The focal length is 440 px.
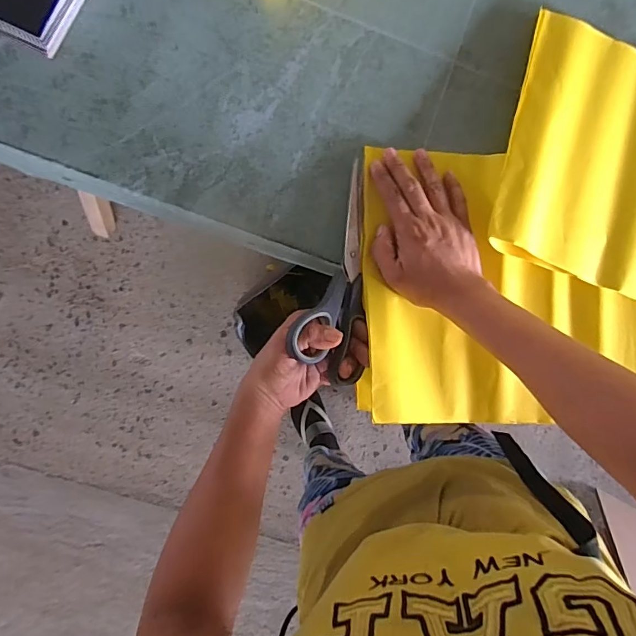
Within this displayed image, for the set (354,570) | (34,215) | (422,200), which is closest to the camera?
(354,570)

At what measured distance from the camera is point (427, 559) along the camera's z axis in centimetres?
30.9

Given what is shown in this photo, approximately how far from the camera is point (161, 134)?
401mm

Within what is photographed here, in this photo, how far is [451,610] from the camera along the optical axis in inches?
10.37

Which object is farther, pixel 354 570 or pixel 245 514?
pixel 245 514

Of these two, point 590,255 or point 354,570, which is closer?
point 354,570

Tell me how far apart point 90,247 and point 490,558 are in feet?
4.143

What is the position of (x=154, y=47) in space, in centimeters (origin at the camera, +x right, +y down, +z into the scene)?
(-15.0, -25.0, 40.1)

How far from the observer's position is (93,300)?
124.8cm

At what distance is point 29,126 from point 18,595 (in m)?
1.517

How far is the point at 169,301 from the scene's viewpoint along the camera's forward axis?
1260 millimetres

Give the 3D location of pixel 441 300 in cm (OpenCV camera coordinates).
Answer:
(10.8, -1.6, 37.5)

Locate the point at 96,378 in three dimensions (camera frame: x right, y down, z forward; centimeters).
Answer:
(-60.5, 16.2, 125.2)

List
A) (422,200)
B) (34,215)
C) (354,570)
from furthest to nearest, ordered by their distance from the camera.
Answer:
1. (34,215)
2. (422,200)
3. (354,570)

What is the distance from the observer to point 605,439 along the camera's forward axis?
29.1 centimetres

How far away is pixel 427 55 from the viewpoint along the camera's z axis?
416 mm

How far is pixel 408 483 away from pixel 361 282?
23.7cm

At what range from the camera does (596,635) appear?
21.1 centimetres

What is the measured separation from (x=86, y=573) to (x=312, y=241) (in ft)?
4.499

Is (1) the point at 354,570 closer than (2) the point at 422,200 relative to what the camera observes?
Yes

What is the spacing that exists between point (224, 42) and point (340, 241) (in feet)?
0.711

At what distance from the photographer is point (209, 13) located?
1.318ft

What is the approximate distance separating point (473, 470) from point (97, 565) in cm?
125.1
